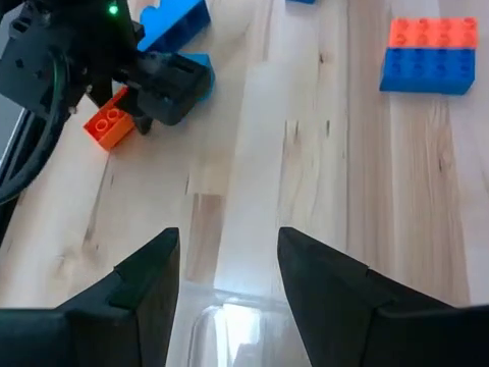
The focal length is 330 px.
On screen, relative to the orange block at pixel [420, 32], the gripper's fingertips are lower.
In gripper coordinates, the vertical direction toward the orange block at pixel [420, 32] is up.
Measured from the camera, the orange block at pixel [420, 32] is 11.0in away.
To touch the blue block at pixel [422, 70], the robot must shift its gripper 6.8in right, 2.1in up and 7.4in forward.
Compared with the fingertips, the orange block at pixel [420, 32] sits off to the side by 7.1in right.
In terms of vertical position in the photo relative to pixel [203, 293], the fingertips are further up.
